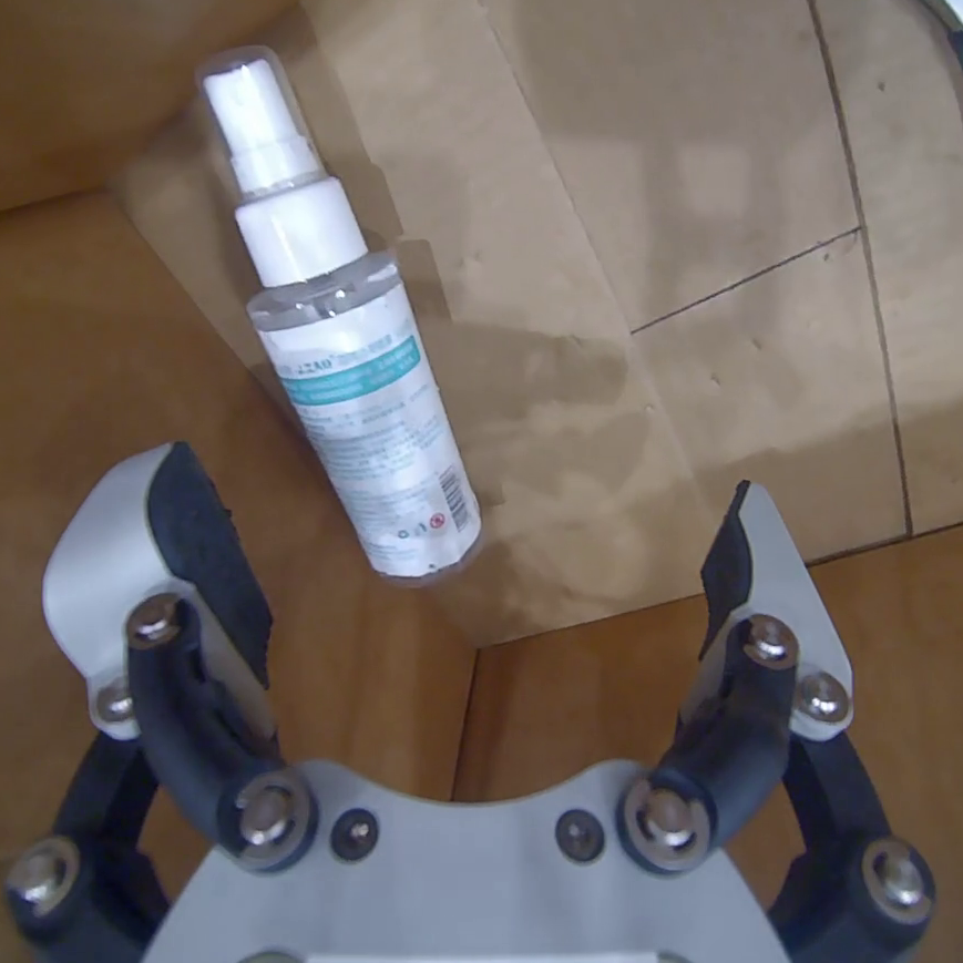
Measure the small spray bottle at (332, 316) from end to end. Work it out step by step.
Real size ≈ 14.3 cm
Edge pixels: (240, 49), (424, 583)
Apparent size = √((424 - 240)² + (583 - 49)²) = 565 px
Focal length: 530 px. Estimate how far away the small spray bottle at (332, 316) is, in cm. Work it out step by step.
Depth = focal length · real size / apparent size = 530 · 14.3 / 565 = 13.4 cm
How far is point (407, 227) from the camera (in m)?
0.14
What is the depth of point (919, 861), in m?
0.06
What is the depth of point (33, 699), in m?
0.10
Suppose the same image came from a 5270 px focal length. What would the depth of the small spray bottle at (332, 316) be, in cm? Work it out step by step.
Depth = focal length · real size / apparent size = 5270 · 14.3 / 565 = 133.4 cm
